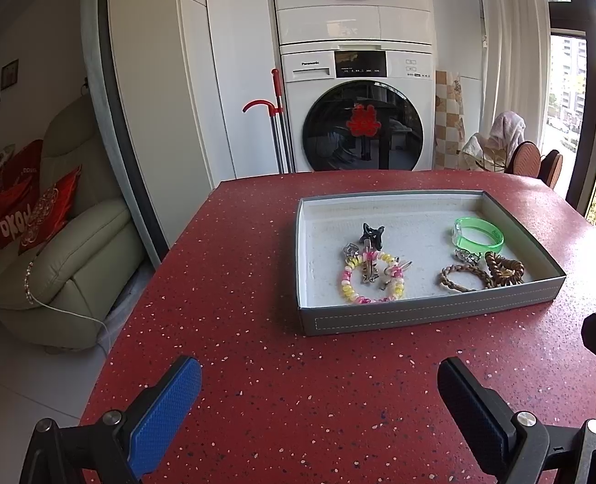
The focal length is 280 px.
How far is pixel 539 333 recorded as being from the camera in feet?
0.62

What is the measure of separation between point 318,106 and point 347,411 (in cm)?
106.2

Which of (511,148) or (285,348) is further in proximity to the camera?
(511,148)

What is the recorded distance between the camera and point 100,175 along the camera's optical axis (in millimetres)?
998

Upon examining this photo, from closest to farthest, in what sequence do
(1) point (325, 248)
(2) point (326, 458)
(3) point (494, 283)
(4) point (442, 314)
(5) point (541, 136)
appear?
1. (2) point (326, 458)
2. (4) point (442, 314)
3. (3) point (494, 283)
4. (1) point (325, 248)
5. (5) point (541, 136)

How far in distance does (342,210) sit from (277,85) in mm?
624

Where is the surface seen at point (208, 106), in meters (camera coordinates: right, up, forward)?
(-0.321, 0.486, 0.887)

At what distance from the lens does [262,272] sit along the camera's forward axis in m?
0.33

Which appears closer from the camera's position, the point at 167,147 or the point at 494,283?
the point at 494,283

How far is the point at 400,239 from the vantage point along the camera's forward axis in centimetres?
33.6

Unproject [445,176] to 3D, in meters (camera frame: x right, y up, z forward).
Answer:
(0.293, 0.139, 0.505)

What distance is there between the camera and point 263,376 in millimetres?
211

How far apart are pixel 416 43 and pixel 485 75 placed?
0.40m

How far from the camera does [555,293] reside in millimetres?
209

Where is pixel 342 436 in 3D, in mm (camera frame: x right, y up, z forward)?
(29, -133, 160)

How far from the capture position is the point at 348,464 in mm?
141

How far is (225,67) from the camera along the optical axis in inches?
37.50

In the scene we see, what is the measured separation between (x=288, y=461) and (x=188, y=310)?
196 mm

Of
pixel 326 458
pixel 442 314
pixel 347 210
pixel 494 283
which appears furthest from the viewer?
pixel 347 210

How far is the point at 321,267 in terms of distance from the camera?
0.31 metres

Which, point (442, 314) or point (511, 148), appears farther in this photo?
point (511, 148)

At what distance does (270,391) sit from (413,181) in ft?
1.47

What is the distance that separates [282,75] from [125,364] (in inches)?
41.35
